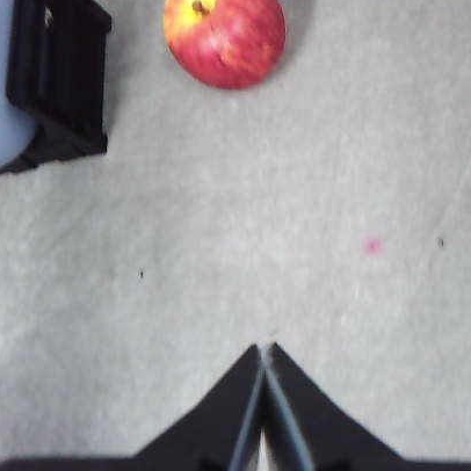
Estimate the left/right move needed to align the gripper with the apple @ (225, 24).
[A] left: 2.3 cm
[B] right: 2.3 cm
[A] left: 2.3 cm
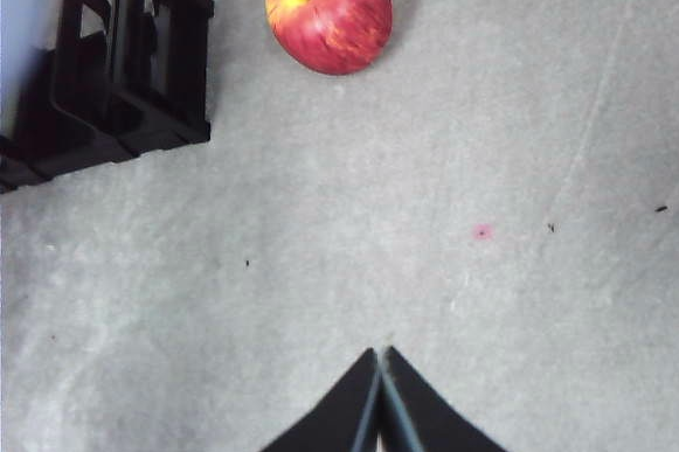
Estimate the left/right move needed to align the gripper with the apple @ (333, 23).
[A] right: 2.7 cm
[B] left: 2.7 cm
[B] left: 2.7 cm
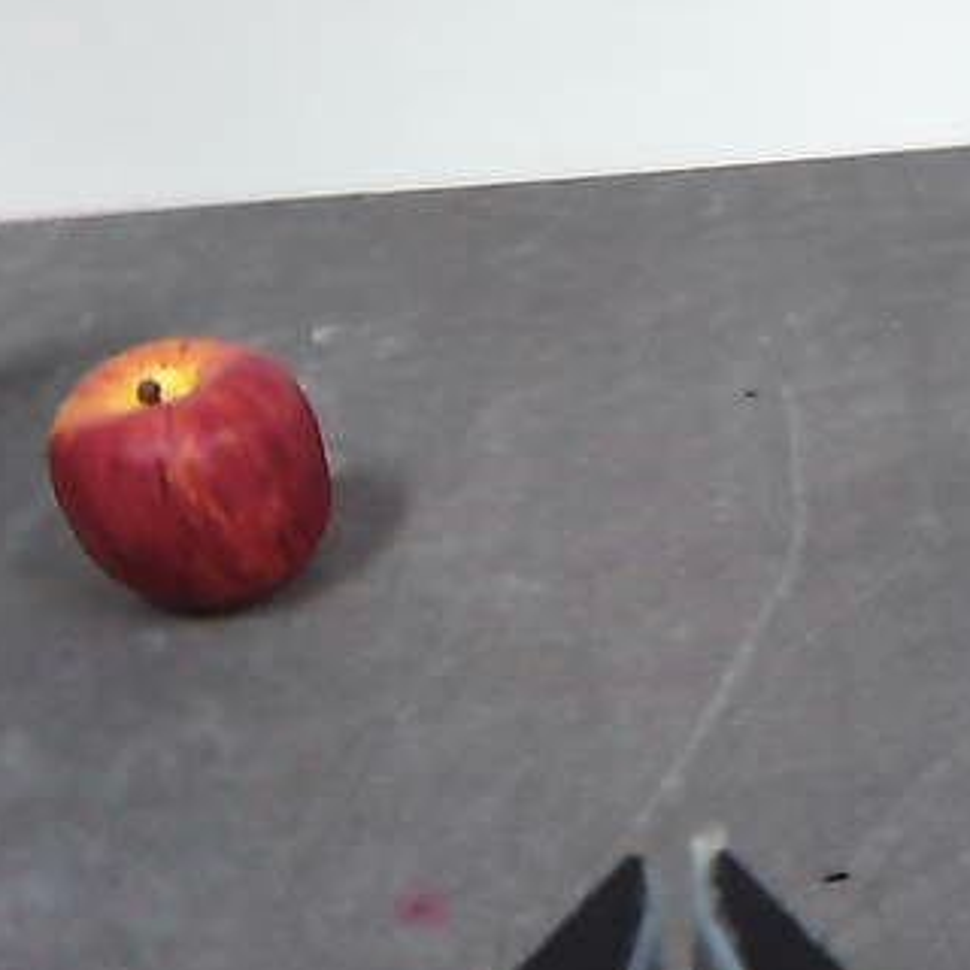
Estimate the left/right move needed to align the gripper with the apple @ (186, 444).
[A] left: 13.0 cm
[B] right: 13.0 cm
[A] left: 13.0 cm
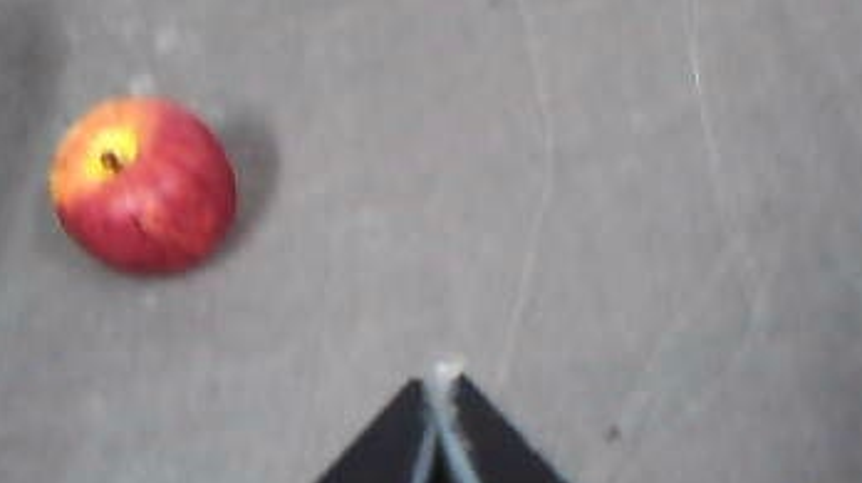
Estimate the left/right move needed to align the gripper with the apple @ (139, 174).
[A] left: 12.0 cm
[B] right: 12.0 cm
[A] left: 12.0 cm
